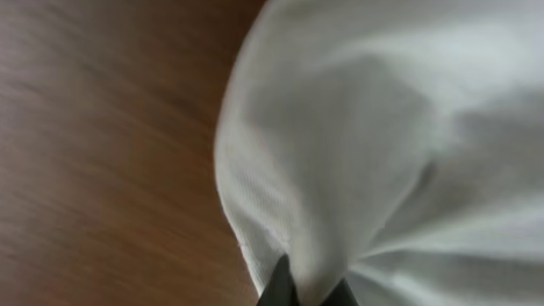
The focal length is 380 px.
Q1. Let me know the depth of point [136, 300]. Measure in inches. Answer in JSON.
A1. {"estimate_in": 4.4}

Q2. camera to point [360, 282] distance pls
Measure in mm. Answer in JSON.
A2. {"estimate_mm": 99}

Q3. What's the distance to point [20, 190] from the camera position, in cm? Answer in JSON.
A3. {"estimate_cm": 9.8}

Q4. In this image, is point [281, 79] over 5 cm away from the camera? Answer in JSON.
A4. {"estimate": true}

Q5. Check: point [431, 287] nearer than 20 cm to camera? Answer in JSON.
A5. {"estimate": true}

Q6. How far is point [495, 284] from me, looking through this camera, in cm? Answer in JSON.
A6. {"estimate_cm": 9.6}

